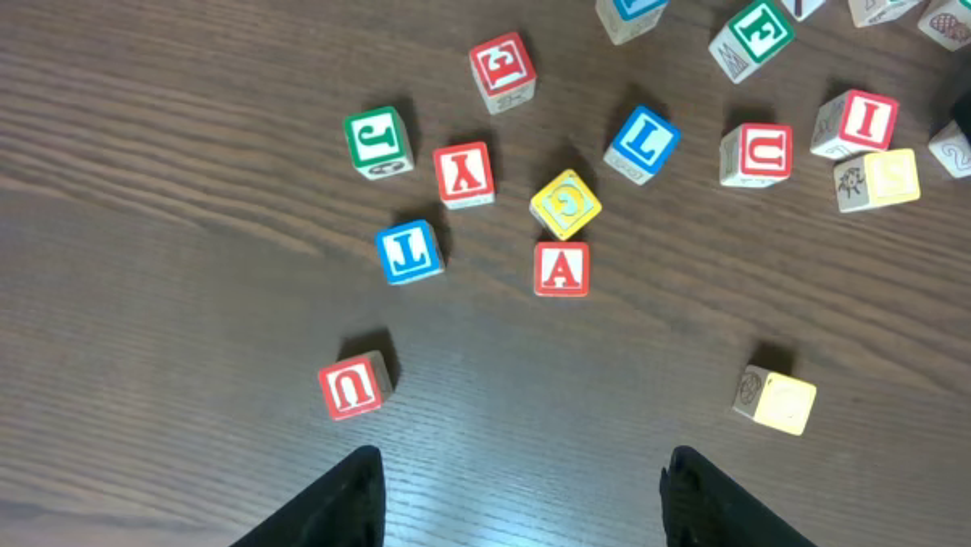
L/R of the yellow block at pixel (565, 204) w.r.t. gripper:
Right
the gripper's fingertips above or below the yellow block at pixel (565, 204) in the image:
Below
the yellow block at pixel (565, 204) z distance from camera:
297 mm
